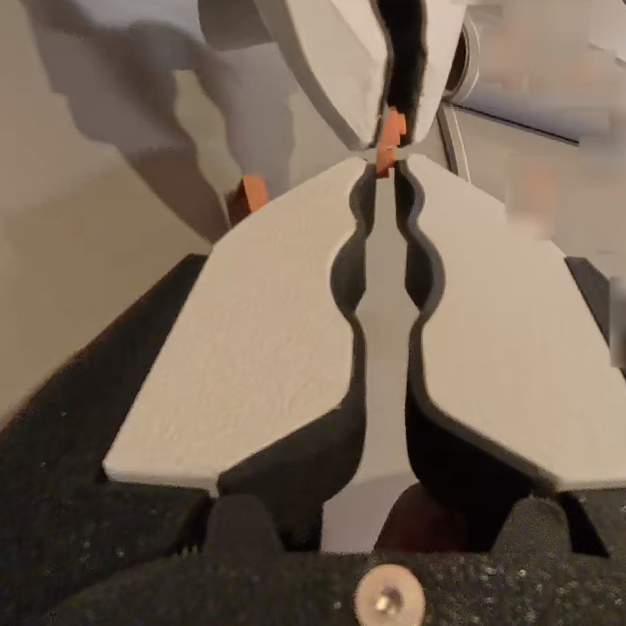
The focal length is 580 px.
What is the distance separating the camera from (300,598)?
0.184 feet

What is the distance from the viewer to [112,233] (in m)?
0.186

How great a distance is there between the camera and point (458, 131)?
0.262m

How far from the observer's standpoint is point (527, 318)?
82 millimetres

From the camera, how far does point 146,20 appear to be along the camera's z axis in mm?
224

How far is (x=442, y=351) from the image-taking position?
0.079 m

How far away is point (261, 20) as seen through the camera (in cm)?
13.2

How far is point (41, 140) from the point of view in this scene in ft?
0.618
